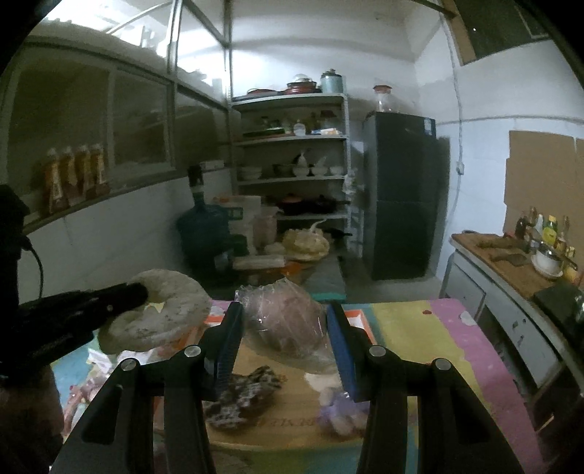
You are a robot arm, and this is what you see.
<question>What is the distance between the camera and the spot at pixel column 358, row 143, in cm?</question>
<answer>The spot at pixel column 358, row 143 sits about 196.5 cm away.</answer>
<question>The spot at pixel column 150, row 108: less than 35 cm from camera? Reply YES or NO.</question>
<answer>NO</answer>
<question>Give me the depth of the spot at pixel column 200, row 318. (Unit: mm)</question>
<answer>The spot at pixel column 200, row 318 sits about 144 mm away.</answer>
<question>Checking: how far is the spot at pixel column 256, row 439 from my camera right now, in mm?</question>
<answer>Around 187 mm.</answer>
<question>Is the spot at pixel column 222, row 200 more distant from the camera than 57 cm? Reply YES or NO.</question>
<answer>YES</answer>
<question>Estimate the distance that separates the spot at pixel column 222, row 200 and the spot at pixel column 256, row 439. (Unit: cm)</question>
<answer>Somewhere around 127.2 cm.</answer>
